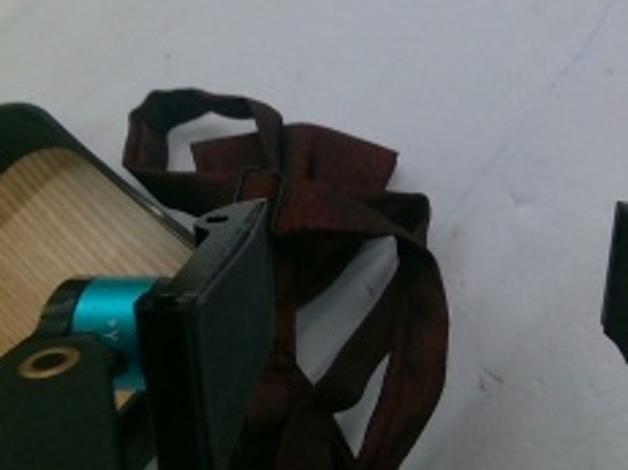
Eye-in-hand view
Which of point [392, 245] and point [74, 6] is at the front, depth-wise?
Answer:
point [392, 245]
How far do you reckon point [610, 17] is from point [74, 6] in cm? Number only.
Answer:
19.1
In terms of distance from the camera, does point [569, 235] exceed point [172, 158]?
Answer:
no
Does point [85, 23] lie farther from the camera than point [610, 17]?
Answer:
yes
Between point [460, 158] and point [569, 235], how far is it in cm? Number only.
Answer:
3.8
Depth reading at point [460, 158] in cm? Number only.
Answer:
16.9
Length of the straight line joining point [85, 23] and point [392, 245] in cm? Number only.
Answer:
14.7
